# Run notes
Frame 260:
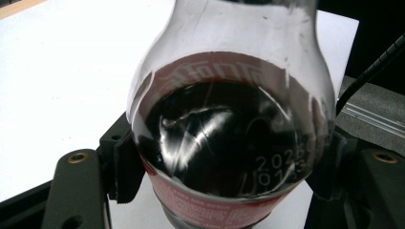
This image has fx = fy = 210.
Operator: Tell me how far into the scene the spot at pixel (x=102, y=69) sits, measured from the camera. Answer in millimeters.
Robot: Approx. 266mm.
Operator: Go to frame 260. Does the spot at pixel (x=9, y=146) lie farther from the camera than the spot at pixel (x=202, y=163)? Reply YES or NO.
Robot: YES.
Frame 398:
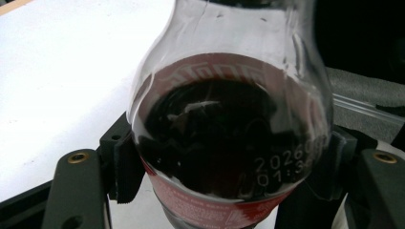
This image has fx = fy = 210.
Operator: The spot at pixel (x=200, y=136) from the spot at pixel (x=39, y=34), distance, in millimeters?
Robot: Approx. 391mm.
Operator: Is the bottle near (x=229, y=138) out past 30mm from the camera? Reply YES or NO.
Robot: YES.
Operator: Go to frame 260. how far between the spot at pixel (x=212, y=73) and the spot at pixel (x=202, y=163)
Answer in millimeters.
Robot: Approx. 30mm.
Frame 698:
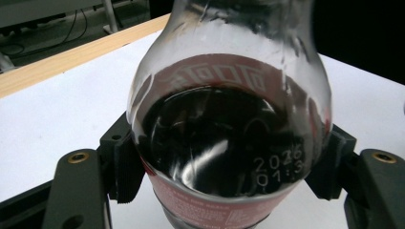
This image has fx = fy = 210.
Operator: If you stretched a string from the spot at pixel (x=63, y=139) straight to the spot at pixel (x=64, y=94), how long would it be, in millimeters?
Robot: Approx. 90mm.
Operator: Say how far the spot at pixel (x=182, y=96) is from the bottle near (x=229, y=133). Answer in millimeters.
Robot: Approx. 19mm.
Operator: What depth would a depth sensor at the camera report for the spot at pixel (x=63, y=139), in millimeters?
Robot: Approx. 259mm.
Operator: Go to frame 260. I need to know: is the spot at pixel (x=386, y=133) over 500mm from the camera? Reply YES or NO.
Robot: YES.
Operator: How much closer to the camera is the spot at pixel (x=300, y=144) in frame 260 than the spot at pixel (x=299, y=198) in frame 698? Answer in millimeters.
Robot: 161mm.
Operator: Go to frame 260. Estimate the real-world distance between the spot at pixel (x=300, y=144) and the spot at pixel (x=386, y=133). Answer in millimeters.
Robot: Approx. 1345mm.
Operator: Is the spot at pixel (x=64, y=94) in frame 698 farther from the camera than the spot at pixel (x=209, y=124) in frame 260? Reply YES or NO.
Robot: YES.
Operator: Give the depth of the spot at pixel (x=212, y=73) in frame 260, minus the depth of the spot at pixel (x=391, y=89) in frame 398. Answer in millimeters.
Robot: -1115mm.
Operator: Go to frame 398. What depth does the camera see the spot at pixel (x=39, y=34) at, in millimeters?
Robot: Approx. 326mm.
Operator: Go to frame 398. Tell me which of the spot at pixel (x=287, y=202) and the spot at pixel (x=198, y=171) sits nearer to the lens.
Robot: The spot at pixel (x=198, y=171).
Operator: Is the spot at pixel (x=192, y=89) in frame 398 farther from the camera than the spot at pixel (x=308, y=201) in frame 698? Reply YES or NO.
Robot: NO.
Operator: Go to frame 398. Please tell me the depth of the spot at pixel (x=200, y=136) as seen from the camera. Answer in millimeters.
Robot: Approx. 65mm.
